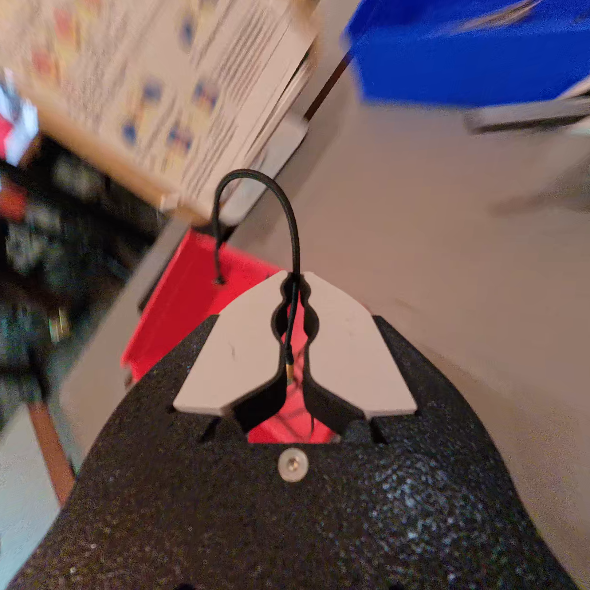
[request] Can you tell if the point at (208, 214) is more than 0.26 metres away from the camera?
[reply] Yes
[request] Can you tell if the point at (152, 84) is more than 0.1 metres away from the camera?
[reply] Yes
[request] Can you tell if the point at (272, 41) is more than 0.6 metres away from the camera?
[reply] No
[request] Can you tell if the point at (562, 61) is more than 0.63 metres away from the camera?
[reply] No
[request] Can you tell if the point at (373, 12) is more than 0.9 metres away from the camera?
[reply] No
